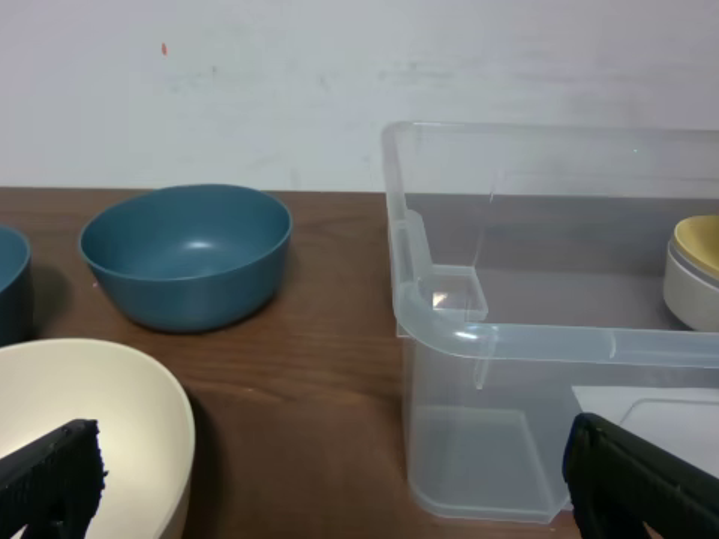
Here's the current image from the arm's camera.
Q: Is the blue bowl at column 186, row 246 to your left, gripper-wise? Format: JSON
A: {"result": true}
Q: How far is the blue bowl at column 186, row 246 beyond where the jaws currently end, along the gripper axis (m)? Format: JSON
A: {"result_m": 0.364}
